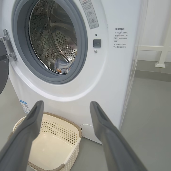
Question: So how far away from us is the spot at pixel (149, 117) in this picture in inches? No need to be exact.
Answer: 27

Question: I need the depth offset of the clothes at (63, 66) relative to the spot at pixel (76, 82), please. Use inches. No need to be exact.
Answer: 6

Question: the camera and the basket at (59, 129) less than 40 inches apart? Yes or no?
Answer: Yes.

